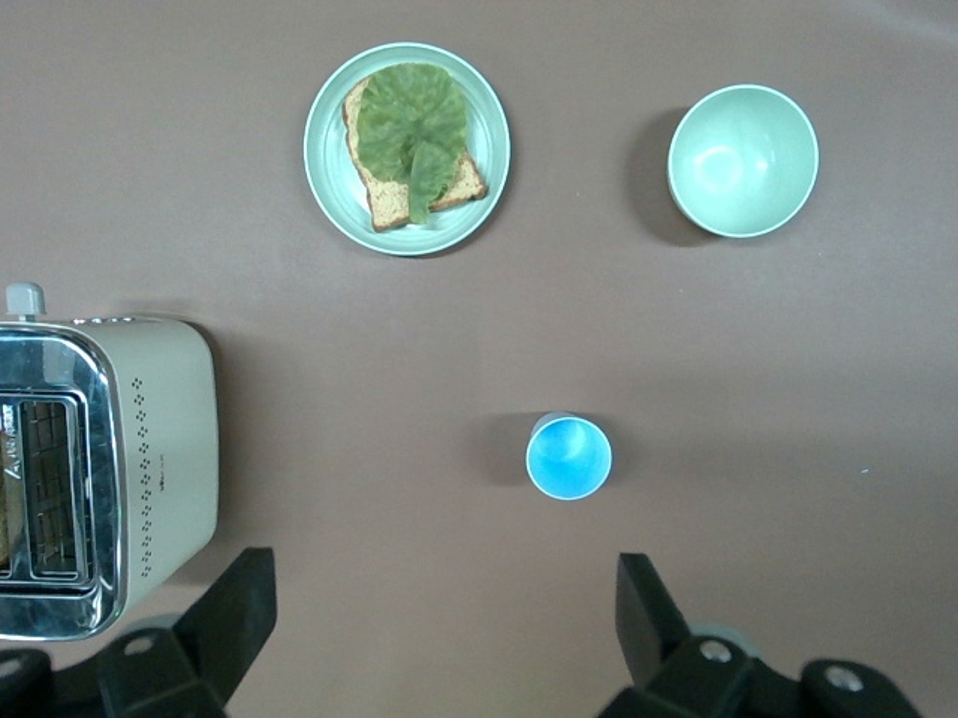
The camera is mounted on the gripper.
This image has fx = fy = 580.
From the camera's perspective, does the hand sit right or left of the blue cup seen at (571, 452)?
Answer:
left
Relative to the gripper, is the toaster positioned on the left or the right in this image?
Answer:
left
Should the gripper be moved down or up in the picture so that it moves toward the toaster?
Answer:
up
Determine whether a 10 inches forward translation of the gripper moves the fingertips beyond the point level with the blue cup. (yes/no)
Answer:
no
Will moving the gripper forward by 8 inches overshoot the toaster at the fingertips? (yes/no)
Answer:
no
